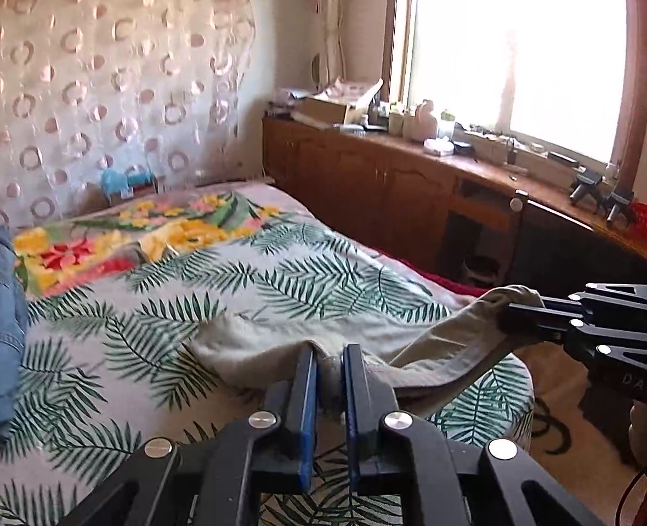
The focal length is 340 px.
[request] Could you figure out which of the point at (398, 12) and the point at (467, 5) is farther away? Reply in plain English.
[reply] The point at (398, 12) is deeper.
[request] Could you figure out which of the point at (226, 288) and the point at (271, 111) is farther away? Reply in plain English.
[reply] The point at (271, 111) is deeper.
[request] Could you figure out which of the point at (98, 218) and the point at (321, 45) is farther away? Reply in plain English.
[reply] The point at (321, 45) is deeper.
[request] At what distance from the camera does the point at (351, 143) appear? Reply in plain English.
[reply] Roughly 1.71 m from the viewpoint.
